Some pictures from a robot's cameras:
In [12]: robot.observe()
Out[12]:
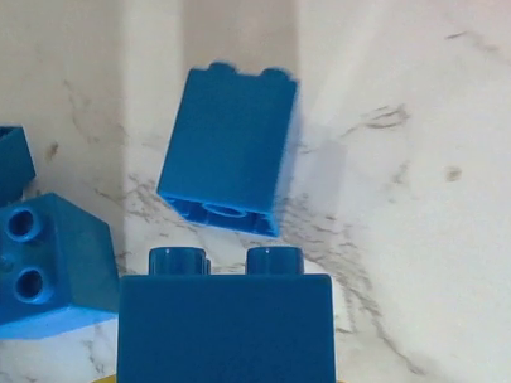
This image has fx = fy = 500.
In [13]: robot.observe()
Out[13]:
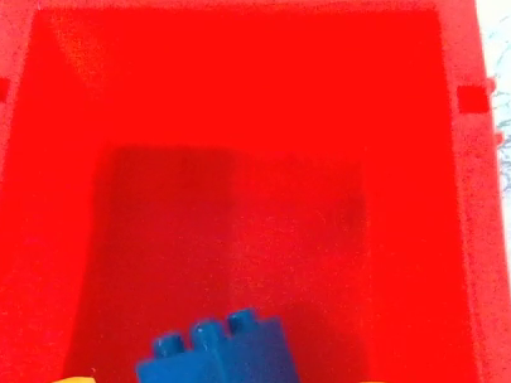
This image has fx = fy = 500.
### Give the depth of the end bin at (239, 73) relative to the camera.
14.8cm

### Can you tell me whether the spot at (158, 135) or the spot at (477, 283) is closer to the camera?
the spot at (477, 283)

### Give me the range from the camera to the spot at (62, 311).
15.1cm

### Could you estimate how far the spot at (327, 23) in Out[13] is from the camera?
12.9cm

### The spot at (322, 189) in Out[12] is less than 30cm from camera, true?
yes

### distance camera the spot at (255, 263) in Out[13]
17.8cm

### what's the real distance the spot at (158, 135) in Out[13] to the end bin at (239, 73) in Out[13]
5.2cm

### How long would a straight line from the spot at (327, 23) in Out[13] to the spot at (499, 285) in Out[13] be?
7.4cm

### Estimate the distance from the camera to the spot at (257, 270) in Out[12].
7.5cm

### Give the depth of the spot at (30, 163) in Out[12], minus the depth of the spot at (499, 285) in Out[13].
6.5cm

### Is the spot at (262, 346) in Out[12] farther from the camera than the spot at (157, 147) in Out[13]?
no

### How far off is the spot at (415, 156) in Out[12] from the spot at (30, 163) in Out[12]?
12.8cm

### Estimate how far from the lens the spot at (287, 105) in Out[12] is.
13.5cm

